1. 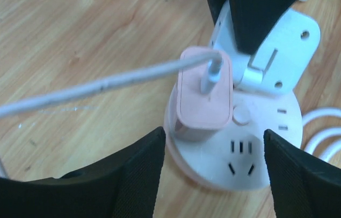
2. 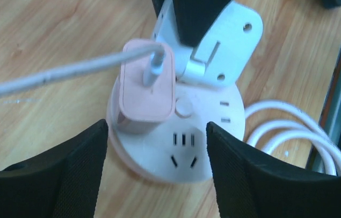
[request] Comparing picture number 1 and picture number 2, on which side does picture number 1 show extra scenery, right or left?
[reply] left
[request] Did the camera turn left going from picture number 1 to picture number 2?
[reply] no
